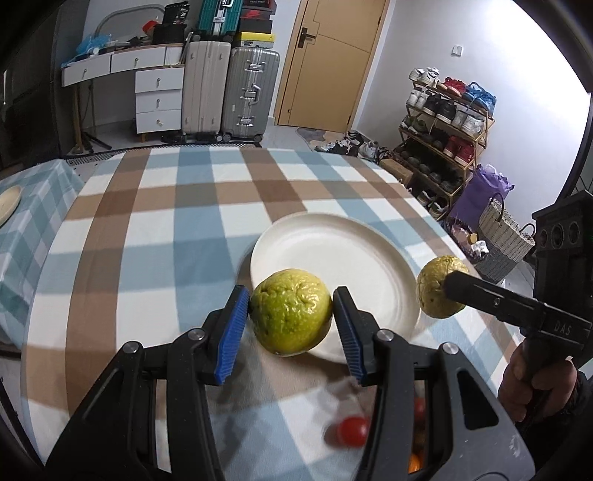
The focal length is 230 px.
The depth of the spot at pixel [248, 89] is 151 cm.
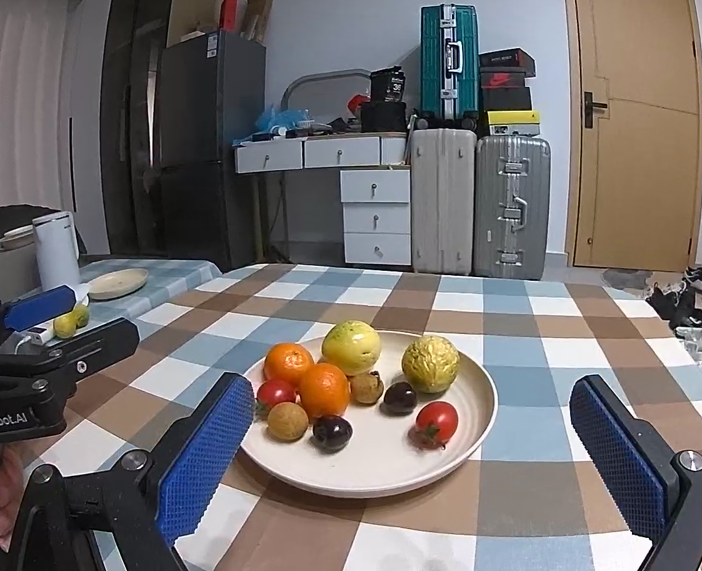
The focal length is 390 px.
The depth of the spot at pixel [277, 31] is 253 cm.
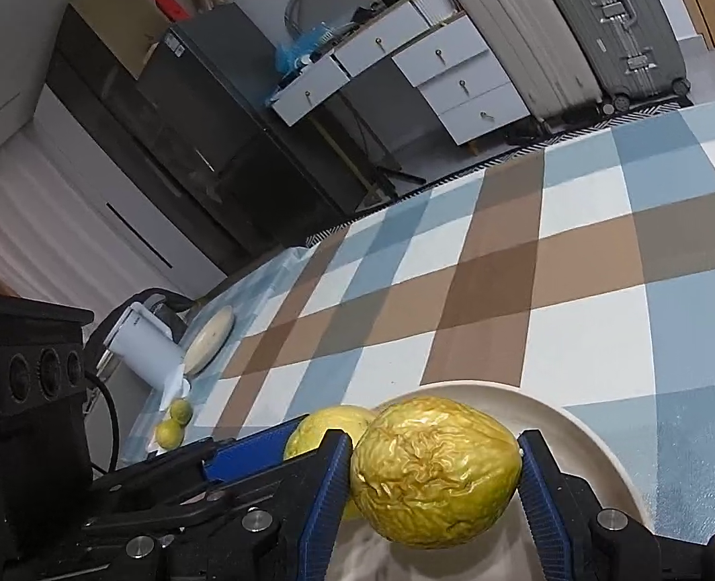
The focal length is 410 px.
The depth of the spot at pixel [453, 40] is 146 cm.
